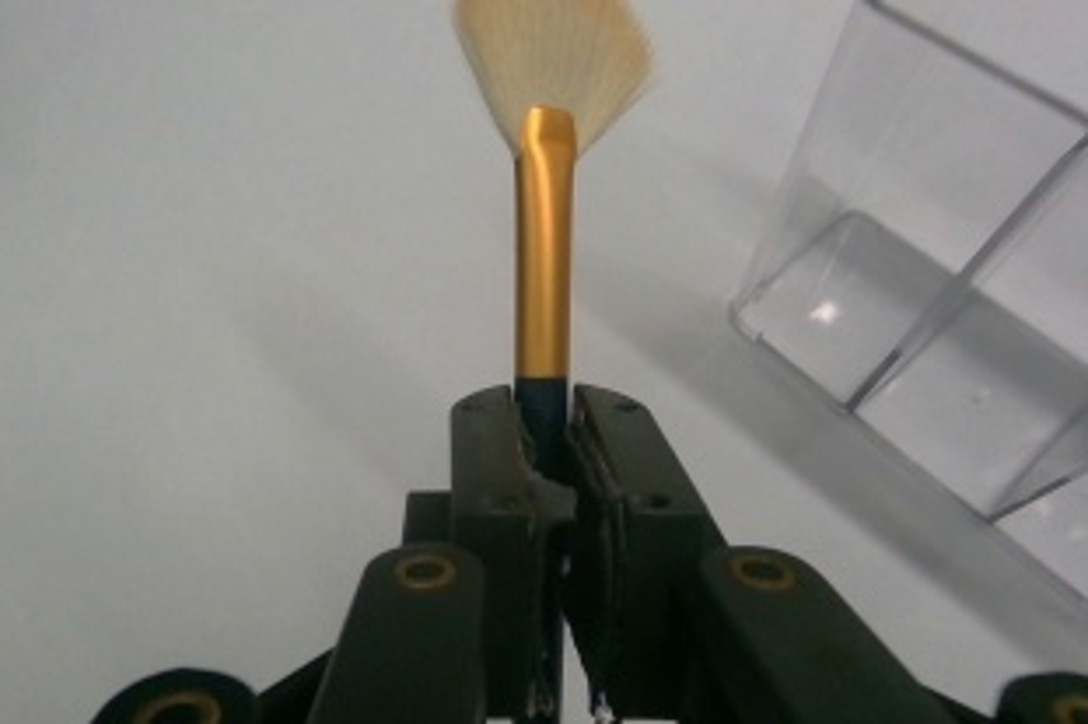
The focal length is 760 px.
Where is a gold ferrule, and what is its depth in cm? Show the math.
Location: (547, 145)
Opposite edges: (545, 110), (545, 375)
Apparent size = 375 - 110 = 265 px
Real size ≈ 3.3 cm
Depth = focal length * real size / apparent size = 760 * 3.3 / 265 = 9.5 cm
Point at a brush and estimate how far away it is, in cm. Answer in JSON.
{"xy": [557, 50], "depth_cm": 9.4}
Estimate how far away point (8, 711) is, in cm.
18.7
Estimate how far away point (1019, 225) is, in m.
0.128
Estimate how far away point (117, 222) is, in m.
0.250
